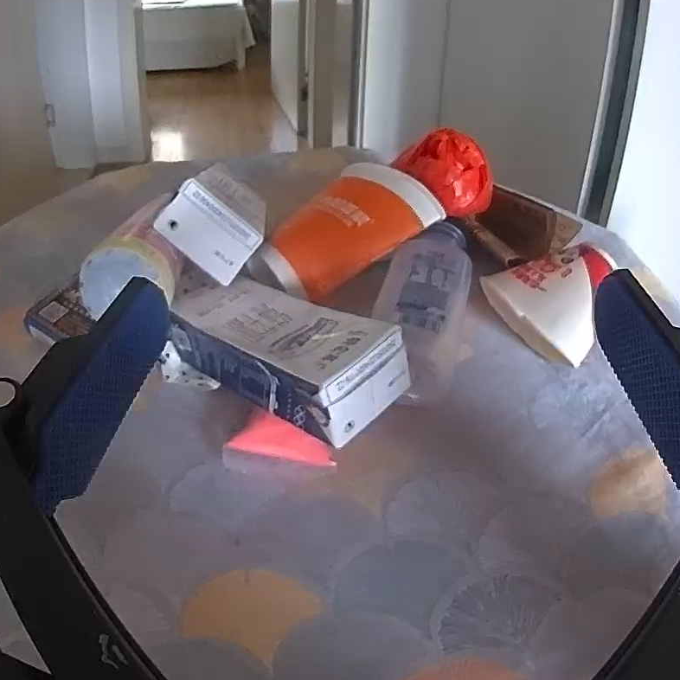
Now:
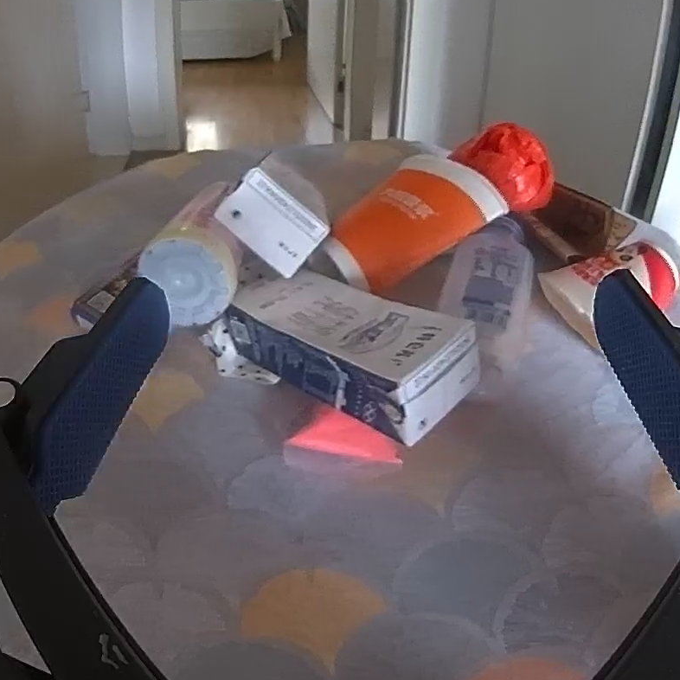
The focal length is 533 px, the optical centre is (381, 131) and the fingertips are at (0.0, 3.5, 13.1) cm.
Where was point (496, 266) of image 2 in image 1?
[432, 271]
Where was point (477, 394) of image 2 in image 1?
[409, 398]
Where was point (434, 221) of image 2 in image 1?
[371, 228]
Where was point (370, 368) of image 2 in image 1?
[296, 372]
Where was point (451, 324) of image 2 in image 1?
[377, 329]
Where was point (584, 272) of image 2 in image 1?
[524, 276]
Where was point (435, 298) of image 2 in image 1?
[371, 304]
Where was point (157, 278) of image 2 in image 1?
[105, 286]
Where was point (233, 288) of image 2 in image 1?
[170, 297]
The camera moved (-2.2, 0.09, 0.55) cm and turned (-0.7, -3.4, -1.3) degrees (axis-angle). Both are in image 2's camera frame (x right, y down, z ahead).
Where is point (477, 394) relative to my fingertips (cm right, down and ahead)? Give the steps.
Match in image 1: (409, 398)
Lens distortion: too large to triangulate
Depth by eye ≈ 26.9 cm
Right of the camera ≈ 5.4 cm
Down from the camera ≈ 14.8 cm
From the fingertips = (right, down, depth) - fingertips = (5.4, 14.8, 26.9) - (0.0, 3.5, 13.1) = (5.4, 11.3, 13.8) cm
Is that point where the fingertips would close? no
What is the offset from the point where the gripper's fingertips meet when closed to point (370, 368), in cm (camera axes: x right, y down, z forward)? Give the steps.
Match in image 1: (296, 372)
Lens distortion: too large to triangulate
Depth by eye ≈ 20.7 cm
Right of the camera ≈ -0.4 cm
Down from the camera ≈ 9.9 cm
From the fingertips = (right, down, depth) - fingertips = (-0.4, 9.9, 20.7) - (0.0, 3.5, 13.1) = (-0.4, 6.4, 7.6) cm
Is that point where the fingertips would close? no
